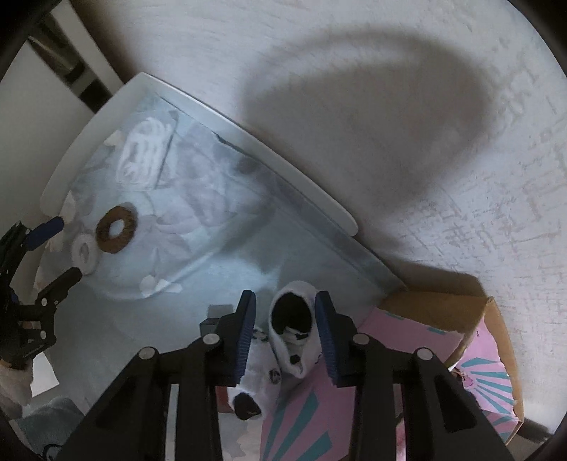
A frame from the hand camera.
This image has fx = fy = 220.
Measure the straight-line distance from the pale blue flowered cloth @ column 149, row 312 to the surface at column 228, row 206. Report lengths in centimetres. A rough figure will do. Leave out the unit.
12
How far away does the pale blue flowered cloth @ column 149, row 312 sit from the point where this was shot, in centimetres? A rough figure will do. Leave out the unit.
16
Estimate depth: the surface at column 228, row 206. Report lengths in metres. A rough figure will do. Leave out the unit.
0.17
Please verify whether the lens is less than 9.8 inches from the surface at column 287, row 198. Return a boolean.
true
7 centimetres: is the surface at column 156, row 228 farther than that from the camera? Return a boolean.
true
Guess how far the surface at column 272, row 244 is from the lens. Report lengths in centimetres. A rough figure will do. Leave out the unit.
17
